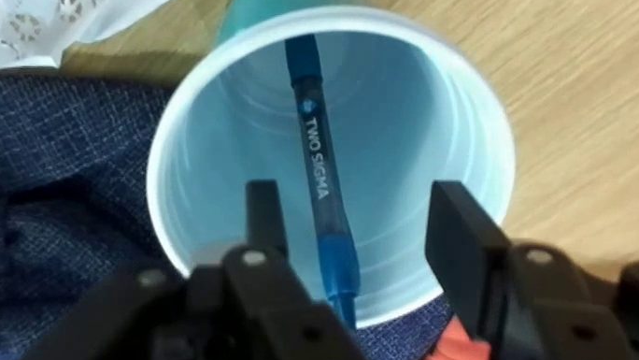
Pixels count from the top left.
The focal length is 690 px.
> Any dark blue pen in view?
Yep.
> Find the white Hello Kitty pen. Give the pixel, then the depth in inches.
There isn't a white Hello Kitty pen in this view.
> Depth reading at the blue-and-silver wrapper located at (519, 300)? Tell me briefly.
The camera can't see the blue-and-silver wrapper from here.
